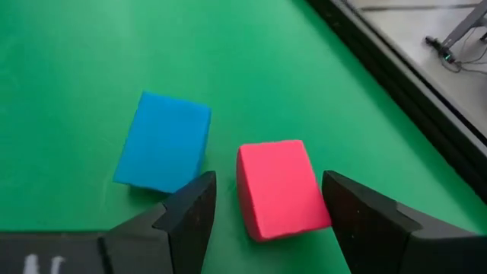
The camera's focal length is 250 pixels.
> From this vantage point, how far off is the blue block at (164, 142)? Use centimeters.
9.8 cm
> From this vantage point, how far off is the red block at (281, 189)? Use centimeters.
9.5 cm
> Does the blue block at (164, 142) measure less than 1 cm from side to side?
no
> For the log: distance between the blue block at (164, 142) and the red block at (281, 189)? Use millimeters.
50 mm
